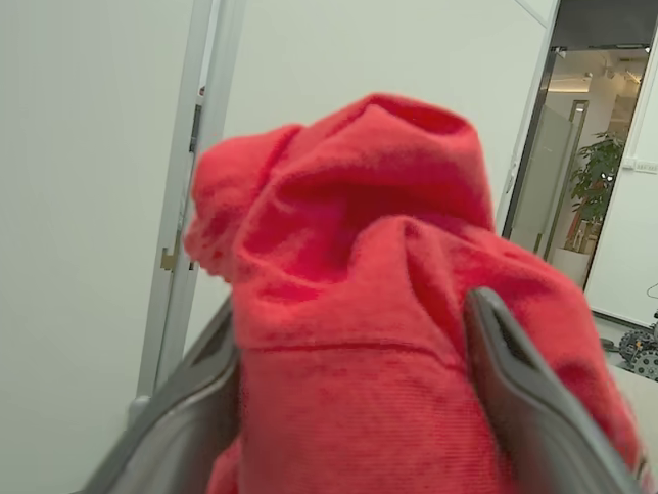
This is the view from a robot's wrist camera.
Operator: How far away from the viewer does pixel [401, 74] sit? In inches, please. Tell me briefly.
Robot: 43.1 inches from the camera.
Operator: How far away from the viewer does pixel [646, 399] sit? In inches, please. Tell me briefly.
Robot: 38.5 inches from the camera.
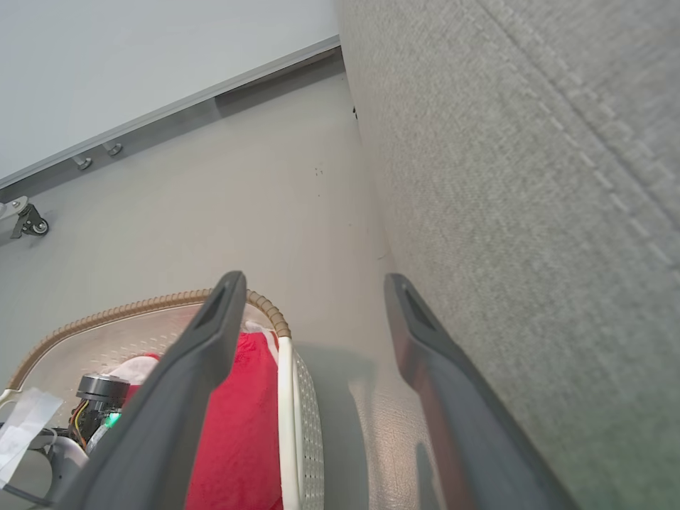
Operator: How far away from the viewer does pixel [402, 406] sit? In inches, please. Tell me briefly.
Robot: 14.1 inches from the camera.
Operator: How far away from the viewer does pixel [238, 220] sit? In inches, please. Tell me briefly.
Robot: 21.6 inches from the camera.
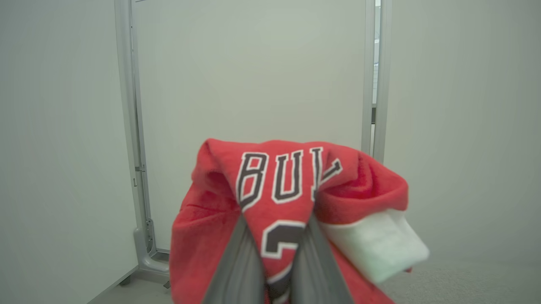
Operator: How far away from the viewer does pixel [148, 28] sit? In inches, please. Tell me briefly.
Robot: 34.4 inches from the camera.
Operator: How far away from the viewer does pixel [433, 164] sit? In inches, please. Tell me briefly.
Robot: 27.9 inches from the camera.
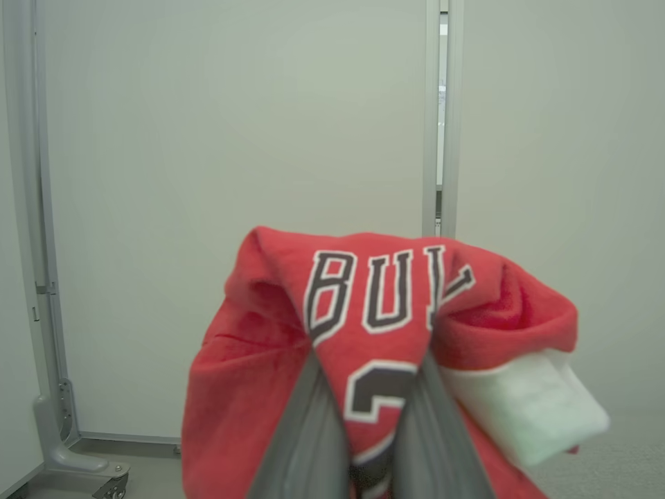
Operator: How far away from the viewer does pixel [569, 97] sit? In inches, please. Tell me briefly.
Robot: 29.2 inches from the camera.
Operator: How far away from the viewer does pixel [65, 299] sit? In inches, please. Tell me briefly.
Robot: 36.5 inches from the camera.
